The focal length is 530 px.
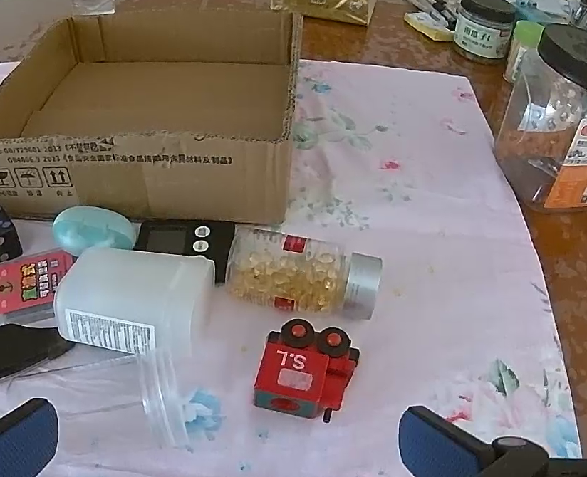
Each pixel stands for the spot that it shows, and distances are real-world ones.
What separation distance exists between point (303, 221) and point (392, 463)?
192 mm

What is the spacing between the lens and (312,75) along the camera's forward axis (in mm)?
554

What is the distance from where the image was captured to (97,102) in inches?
19.05

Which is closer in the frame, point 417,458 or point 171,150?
point 417,458

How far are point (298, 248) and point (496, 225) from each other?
0.189 metres

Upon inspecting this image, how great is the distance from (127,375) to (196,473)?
7.6cm

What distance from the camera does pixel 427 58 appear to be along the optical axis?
0.616 metres

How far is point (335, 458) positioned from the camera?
273 millimetres

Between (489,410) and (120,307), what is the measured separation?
0.749 ft

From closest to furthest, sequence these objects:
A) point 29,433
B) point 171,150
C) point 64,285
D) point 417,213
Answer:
point 29,433 < point 64,285 < point 171,150 < point 417,213

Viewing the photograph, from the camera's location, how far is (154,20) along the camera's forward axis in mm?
512

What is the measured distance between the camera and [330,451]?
10.85 inches

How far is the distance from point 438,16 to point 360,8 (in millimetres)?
126

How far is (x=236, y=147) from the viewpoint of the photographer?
335 millimetres

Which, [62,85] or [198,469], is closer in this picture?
[198,469]

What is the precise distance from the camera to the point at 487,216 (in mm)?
419

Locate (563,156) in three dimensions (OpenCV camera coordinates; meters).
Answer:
(0.221, -0.069, 0.388)

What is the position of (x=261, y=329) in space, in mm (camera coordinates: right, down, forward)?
(-20, 57, 330)

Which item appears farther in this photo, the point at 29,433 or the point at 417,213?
the point at 417,213

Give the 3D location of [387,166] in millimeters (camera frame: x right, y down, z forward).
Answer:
(82, -62, 452)

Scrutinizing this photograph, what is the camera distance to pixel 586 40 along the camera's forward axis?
14.87 inches

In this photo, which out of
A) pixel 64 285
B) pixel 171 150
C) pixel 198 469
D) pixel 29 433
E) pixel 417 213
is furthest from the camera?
pixel 417 213

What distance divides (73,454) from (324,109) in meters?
0.382
